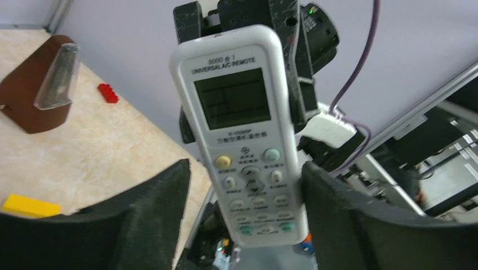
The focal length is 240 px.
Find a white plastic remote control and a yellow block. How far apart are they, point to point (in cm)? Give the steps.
White plastic remote control: pixel (226, 66), depth: about 10.2 cm
Yellow block: pixel (20, 205), depth: about 39.2 cm
Offset in the image plane: about 38.3 cm
Depth offset = 39.2 - 10.2 = 29.0 cm
Total distance = sqrt(offset in the image plane^2 + depth offset^2) = sqrt(38.3^2 + 29.0^2) = 48.0 cm
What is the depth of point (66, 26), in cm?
79.3
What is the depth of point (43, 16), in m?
0.746
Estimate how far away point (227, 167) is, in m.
0.124
